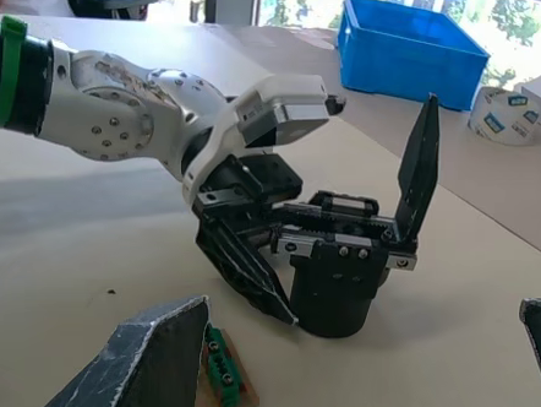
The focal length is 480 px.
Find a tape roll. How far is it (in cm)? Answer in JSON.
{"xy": [504, 117], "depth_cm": 57.4}
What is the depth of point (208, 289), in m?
0.282
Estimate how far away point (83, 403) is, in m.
0.062
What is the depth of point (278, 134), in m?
0.262
